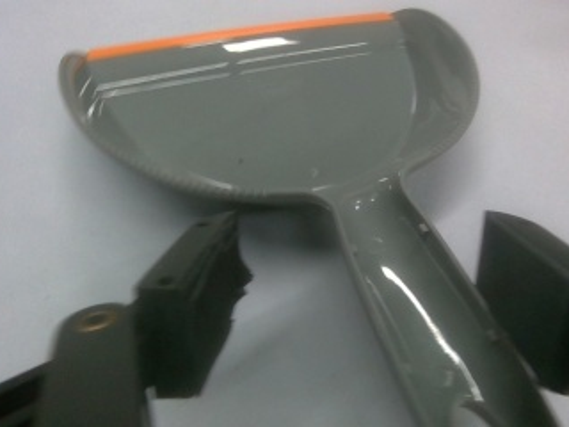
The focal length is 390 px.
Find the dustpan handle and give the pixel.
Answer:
[415, 303]

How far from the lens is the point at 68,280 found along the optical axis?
5.65 inches

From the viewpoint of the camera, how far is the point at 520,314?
77 mm

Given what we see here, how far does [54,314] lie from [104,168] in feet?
0.212

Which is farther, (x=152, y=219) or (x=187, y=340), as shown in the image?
(x=152, y=219)

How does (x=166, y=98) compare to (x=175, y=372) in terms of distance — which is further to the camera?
(x=166, y=98)

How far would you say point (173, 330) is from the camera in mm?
69

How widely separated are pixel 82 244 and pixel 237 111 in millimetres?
88

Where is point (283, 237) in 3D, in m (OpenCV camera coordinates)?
(0.000, 0.009, 0.149)

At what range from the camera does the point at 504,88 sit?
0.664 ft

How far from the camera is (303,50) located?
0.686ft

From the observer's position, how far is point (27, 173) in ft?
0.567

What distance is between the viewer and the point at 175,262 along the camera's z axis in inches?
3.01

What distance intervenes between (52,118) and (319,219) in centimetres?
13.8

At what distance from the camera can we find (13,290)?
142mm

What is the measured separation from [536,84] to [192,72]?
188 millimetres

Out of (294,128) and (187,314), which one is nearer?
(187,314)

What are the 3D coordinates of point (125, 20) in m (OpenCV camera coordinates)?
(-0.095, -0.117, 0.242)
